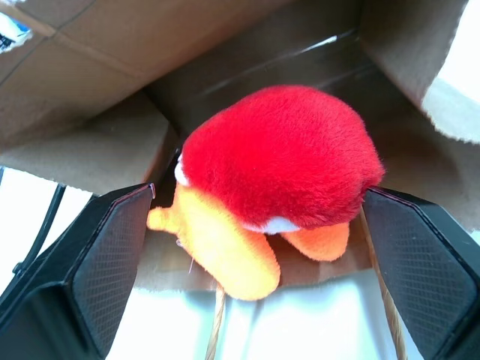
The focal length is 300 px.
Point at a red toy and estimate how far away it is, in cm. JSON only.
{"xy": [281, 153], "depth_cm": 9.9}
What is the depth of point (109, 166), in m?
0.157
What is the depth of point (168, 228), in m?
0.143
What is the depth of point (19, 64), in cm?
9.1
